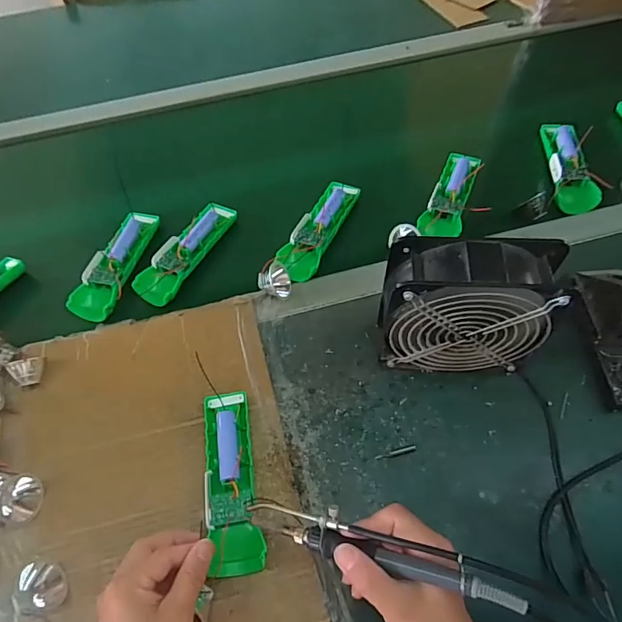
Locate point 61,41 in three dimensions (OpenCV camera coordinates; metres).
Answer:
(-0.441, -0.467, 0.853)

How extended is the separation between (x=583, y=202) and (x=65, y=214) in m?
0.77

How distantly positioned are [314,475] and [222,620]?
139 mm

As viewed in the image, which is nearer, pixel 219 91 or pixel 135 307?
pixel 135 307

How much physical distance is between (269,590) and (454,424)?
0.22 metres

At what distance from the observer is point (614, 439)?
0.42 meters

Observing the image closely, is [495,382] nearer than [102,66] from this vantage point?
Yes

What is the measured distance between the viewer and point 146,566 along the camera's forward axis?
1.037 feet

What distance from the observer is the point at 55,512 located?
0.41 metres

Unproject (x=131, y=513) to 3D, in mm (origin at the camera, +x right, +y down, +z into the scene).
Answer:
(-163, 186, 405)

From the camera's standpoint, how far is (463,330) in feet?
1.34

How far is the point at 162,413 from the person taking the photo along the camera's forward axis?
0.46 meters

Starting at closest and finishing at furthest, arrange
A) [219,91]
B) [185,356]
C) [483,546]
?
[483,546]
[185,356]
[219,91]

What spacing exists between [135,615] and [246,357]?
25.3 cm

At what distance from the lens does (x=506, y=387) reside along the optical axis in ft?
1.51

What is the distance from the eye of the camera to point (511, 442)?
431 millimetres

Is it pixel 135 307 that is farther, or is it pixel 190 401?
pixel 135 307

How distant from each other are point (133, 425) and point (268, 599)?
8.18 inches

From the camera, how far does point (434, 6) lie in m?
0.78

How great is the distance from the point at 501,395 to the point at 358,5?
27.32 inches

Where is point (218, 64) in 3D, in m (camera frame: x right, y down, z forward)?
(-0.155, -0.406, 0.811)

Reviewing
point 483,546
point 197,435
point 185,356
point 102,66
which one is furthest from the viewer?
point 102,66

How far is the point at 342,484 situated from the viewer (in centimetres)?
42.1
